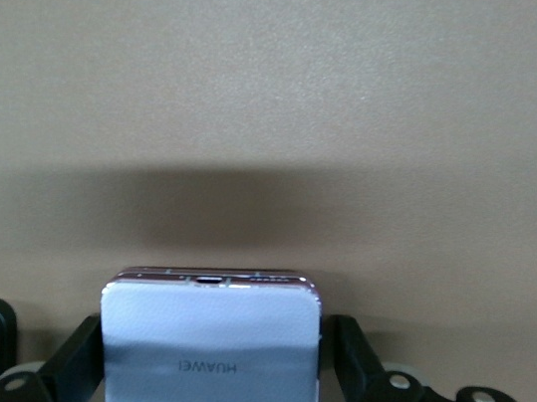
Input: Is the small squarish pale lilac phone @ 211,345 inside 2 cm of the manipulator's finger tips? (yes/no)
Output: No
